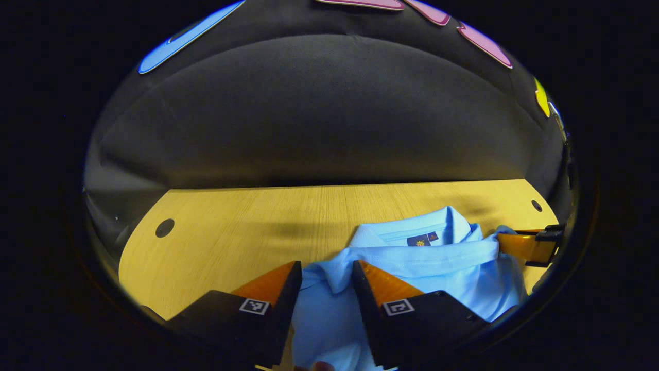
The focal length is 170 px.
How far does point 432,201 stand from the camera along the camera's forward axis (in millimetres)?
231

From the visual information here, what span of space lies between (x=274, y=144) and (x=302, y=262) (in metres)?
0.165

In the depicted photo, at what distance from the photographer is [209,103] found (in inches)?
5.65

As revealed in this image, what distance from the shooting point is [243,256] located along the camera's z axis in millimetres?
162

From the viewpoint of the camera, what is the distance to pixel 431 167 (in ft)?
0.765

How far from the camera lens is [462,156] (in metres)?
0.212

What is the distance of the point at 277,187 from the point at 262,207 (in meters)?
0.049

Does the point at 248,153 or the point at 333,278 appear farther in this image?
the point at 248,153

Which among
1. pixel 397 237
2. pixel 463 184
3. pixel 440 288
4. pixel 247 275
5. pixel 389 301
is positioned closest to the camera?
pixel 389 301

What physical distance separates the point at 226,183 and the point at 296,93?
205 mm

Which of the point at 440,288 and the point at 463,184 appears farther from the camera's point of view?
the point at 463,184

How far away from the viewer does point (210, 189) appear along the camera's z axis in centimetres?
27.5

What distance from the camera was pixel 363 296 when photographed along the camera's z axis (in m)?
0.084

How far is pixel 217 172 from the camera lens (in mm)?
227

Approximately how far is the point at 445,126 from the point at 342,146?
15.6cm

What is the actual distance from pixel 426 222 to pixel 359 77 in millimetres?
219

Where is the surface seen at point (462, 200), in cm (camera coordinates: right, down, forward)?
(24.5, 2.4, 22.6)

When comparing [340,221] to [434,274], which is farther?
[340,221]

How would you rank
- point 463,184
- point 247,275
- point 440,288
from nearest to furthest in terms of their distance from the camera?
point 440,288 < point 247,275 < point 463,184

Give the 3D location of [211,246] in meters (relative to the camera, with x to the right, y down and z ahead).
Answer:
(-0.155, 0.088, 0.168)

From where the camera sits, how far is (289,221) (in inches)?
8.39

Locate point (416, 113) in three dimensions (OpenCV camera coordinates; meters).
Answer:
(0.112, -0.109, 0.167)

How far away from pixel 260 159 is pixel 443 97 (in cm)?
27.3
